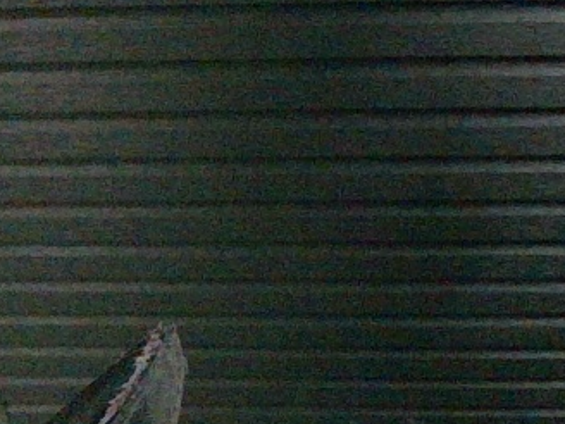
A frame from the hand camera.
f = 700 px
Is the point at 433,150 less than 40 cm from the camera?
Yes.
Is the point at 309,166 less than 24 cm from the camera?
No.
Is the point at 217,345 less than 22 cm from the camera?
No.
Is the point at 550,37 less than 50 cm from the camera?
Yes.
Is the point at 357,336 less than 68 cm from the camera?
Yes.
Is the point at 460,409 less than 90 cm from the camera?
Yes.
